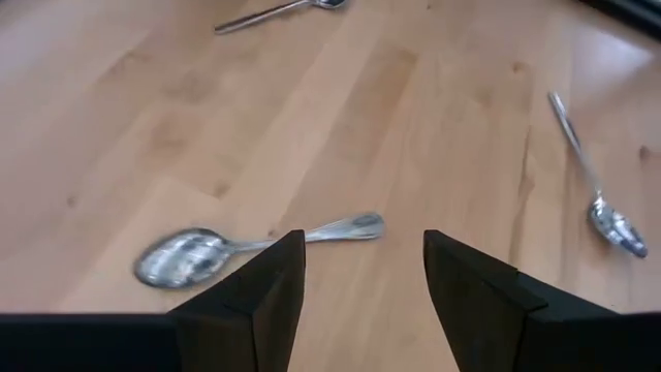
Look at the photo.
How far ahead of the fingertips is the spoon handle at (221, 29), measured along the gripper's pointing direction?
Something like 264 millimetres.

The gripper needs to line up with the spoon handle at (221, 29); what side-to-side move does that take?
Around 121 millimetres left.

